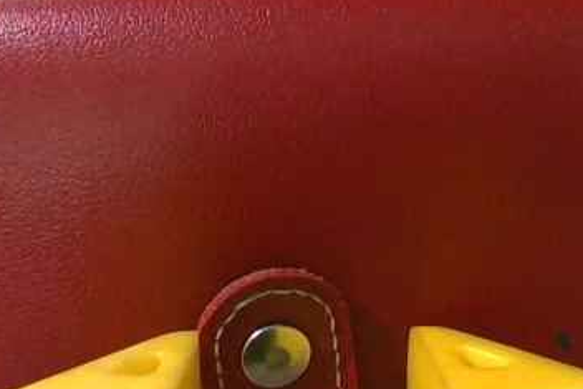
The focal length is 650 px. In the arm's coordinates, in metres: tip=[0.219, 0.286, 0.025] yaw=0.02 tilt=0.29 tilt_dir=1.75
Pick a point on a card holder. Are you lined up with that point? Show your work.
Card holder: pixel (265, 164)
Spot straight below the gripper: (309, 359)
Error right in the image: about -0.005 m
Error up in the image: about 0.031 m
Image right, in the arm's axes = (cos(yaw), sin(yaw)) = (cos(0.02), sin(0.02)) = (1.000, 0.020)
Image up, in the arm's axes = (-sin(yaw), cos(yaw)) = (-0.020, 1.000)
Move = error right * image right + error up * image up = -0.005 * (1.000, 0.020) + 0.031 * (-0.020, 1.000) = (-0.006, 0.031) m
Target = tip + move = (0.219, 0.286) + (-0.006, 0.031) = (0.213, 0.317) m
Length of the move = sqrt((-0.006)^2 + 0.031^2) = 0.032 m
Lined up (within 0.02 m)? 0.032 >= 0.02, so no
